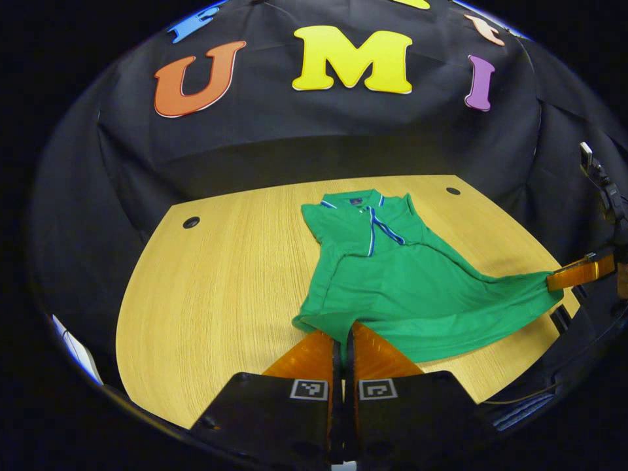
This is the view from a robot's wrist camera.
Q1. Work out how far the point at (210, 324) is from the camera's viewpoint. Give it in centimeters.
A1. 31.1

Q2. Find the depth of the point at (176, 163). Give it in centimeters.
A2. 51.0

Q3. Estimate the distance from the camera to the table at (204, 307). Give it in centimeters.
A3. 34.1

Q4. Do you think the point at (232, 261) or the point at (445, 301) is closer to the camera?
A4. point at (445, 301)

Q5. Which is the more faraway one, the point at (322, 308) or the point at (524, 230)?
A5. point at (524, 230)

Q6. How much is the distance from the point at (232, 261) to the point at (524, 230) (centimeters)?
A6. 87.5

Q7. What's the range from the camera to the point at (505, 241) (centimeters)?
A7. 39.8

